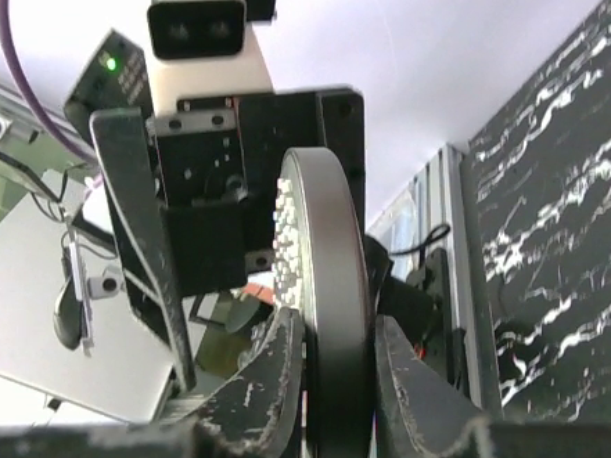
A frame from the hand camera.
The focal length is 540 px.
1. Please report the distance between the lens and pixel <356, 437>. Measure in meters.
0.117 m
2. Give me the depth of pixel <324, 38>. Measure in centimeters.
70.5 cm
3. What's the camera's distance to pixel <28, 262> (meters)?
2.367 m
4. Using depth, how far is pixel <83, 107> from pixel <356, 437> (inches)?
10.6 in
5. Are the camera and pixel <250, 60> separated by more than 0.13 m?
yes
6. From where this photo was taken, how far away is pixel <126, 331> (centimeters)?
232.9 cm
